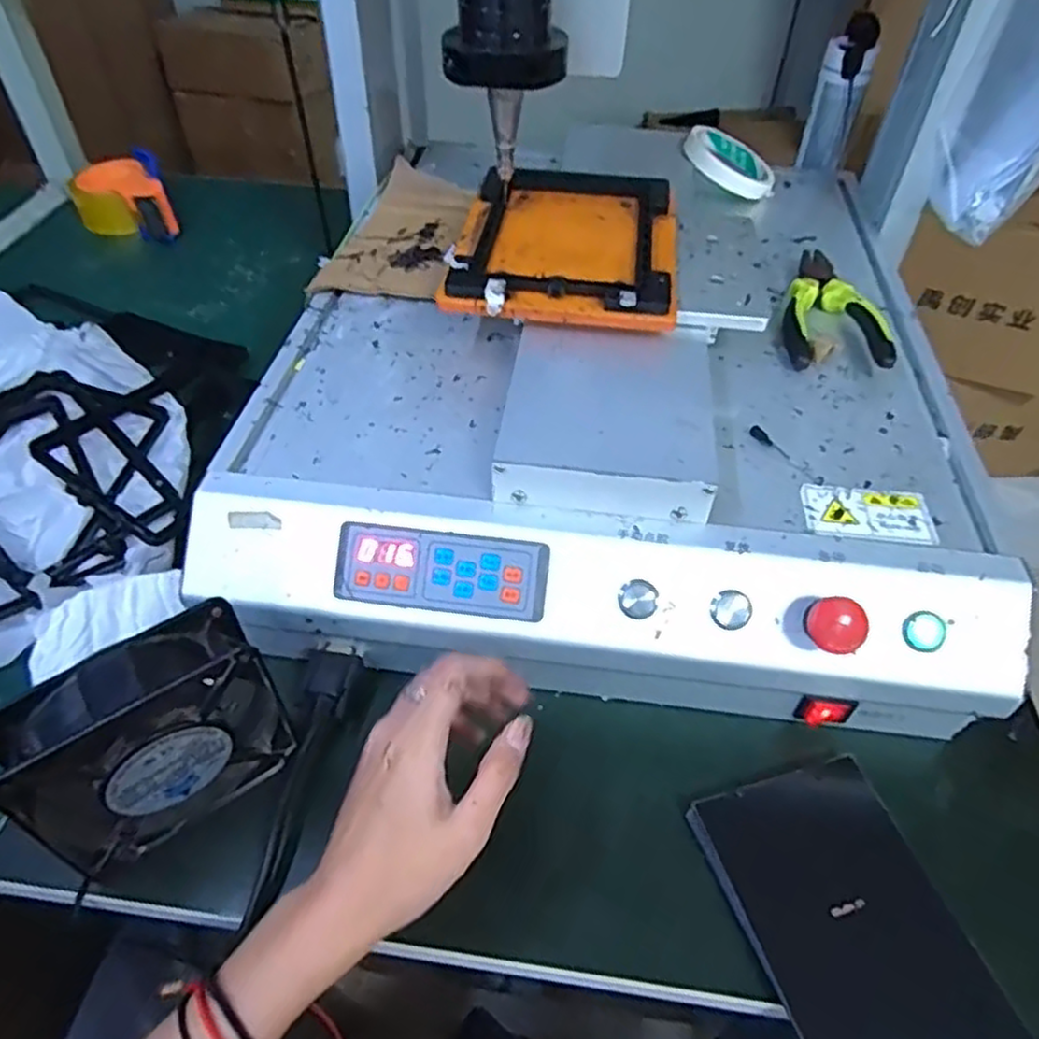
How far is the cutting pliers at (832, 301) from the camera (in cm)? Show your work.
Opposite edges: (804, 250), (804, 370)
Actual size parallel to the image plane ≈ 8.9 cm
Size in the image = 370 − 250 = 120 px
Focal length ≈ 730 px
Distance = focal length × actual size / size in the image = 730 × 8.9 / 120 = 54.1 cm
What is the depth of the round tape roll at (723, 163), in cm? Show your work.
Opposite edges: (686, 136), (772, 190)
Actual size parallel to the image plane ≈ 9.8 cm
Size in the image = √((772 − 686)² + (190 − 136)²) = 102 px
Distance = focal length × actual size / size in the image = 730 × 9.8 / 102 = 70.1 cm
